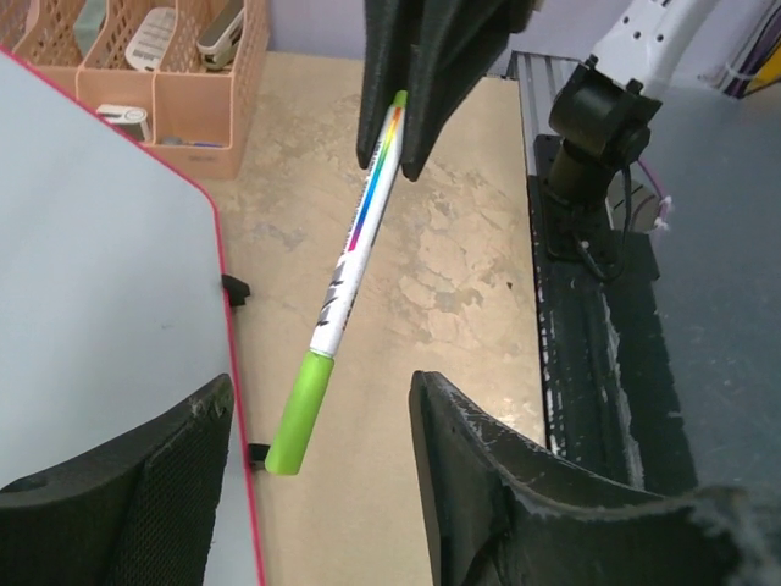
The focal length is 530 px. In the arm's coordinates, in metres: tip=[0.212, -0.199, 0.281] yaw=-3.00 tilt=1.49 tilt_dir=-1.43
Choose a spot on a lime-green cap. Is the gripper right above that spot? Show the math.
Lime-green cap: pixel (288, 446)
Going straight down, the gripper lands at: (345, 574)
Gap right in the image ≈ -0.015 m
Gap up in the image ≈ -0.005 m (as if seen from straight overhead; perspective puts the point's pixel above the landing spot)
Image right, in the arm's axes = (cos(yaw), sin(yaw)) = (cos(-3.00), sin(-3.00)) = (-0.990, -0.141)
Image up, in the arm's axes = (-sin(yaw), cos(yaw)) = (0.141, -0.990)
Move = gap right × image right + gap up × image up = -0.015 × (-0.990, -0.141) + (-0.005) × (0.141, -0.990) = (0.014, 0.007) m
Goal = tip + move = (0.212, -0.199) + (0.014, 0.007) = (0.226, -0.192) m
Length of the move = √(0.014² + 0.007²) = 0.016 m
Lined up (within 0.02 m)? 0.016 < 0.02, so yes
